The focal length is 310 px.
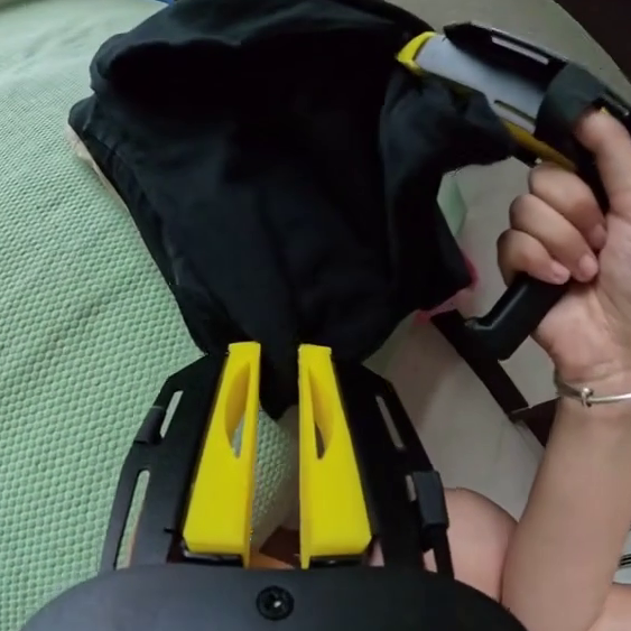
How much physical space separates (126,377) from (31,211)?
20.7 centimetres

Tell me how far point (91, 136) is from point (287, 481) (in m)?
0.371

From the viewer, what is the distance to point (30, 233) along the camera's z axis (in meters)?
0.222

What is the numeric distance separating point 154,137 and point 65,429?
0.767ft

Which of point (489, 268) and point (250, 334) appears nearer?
point (250, 334)

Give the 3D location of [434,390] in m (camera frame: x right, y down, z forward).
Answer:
(0.510, 0.303, 1.274)

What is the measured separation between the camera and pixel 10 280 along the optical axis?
0.645 feet

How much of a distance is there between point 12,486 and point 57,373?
0.097 m

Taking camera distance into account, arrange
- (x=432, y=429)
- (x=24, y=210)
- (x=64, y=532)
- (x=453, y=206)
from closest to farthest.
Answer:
(x=64, y=532) → (x=24, y=210) → (x=453, y=206) → (x=432, y=429)

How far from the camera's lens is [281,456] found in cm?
25.9

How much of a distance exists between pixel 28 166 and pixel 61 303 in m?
0.202

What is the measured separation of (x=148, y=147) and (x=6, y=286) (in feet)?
0.564

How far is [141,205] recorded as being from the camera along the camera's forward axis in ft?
0.707

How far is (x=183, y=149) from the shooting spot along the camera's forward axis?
20.8cm

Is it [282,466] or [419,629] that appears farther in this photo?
[282,466]

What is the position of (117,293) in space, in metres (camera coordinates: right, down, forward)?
(-0.171, -0.025, 0.243)

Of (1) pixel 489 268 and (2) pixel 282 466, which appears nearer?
(2) pixel 282 466

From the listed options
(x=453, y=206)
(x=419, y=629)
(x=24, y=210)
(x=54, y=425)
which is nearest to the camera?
(x=419, y=629)

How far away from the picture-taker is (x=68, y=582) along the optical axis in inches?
4.85

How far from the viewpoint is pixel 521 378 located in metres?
1.342

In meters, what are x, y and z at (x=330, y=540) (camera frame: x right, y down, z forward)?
(0.004, 0.049, 0.058)

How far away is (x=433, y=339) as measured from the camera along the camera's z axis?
4.676 feet

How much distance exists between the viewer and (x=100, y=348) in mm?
217
